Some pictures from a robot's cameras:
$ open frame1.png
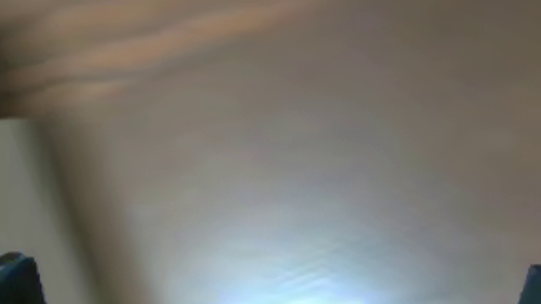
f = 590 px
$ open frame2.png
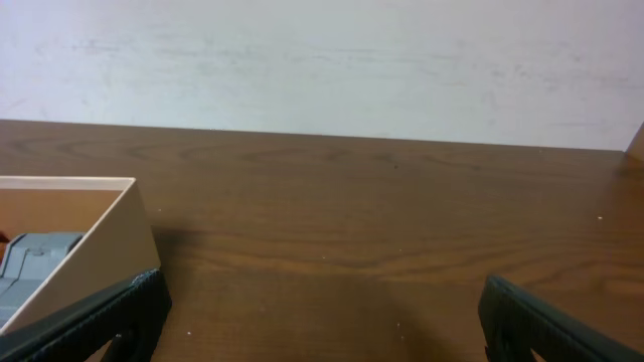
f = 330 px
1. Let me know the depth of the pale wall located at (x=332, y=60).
54.0 centimeters.
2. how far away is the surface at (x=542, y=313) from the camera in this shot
6.9 centimeters.
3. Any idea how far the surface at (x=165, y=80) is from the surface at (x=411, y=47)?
42.1 centimeters.
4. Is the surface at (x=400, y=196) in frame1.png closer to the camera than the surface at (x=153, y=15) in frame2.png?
Yep.
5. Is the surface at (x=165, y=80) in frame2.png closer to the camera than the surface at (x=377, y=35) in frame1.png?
Nope.
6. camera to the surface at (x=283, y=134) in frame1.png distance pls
30.8 centimeters.
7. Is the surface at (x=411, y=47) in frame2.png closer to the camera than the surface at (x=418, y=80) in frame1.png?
Nope.
